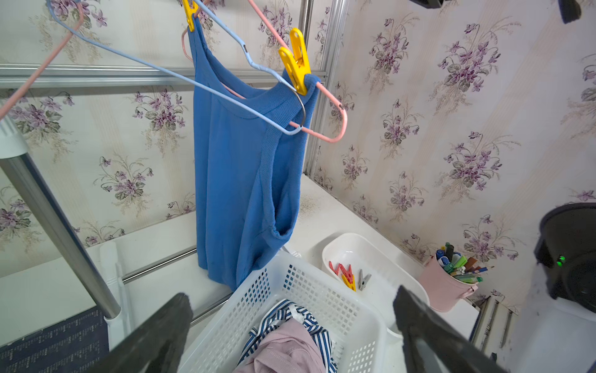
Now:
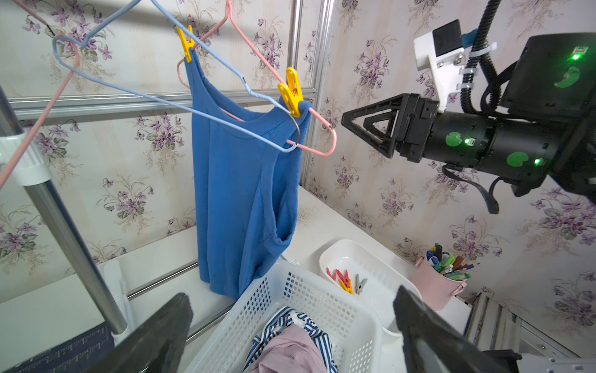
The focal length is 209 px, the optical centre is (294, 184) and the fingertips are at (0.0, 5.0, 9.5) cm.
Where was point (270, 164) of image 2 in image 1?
[271, 148]
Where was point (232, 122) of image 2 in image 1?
[233, 98]
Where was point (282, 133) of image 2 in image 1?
[286, 113]
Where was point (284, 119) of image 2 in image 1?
[288, 97]
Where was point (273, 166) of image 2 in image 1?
[275, 150]
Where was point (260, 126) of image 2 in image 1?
[263, 104]
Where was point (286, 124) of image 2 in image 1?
[291, 102]
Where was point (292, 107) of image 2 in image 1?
[297, 81]
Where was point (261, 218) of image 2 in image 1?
[260, 207]
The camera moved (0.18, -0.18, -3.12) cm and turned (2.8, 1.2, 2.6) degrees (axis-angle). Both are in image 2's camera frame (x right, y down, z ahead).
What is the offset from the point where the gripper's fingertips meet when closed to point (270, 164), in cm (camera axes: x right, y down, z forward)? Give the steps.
Same point in image 1: (271, 148)
Lens distortion: small
Corrected for the turn = (271, 148) rotated by (-2.8, -1.2, -2.6) degrees = (265, 160)
Disparity in x = 265 - 270 = -5 px, too small to triangulate
Depth by eye ~ 27.1 cm
Right of the camera ~ -3.1 cm
Down from the camera ~ -2.4 cm
From the fingertips = (right, down, depth) - fingertips = (-3.1, -2.4, 27.1) - (0.0, 5.0, 9.5) = (-3.1, -7.4, 17.6) cm
Between the fingers? no
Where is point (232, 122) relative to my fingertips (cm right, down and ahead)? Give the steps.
Same point in image 1: (233, 98)
Lens distortion: small, but non-square pixels can throw off triangulation
Depth by eye ~ 29.7 cm
Right of the camera ~ -8.8 cm
Down from the camera ~ -8.2 cm
From the fingertips = (right, down, depth) - fingertips = (-8.8, -8.2, 29.7) - (0.0, 5.0, 9.5) = (-8.8, -13.2, 20.2) cm
Between the fingers? no
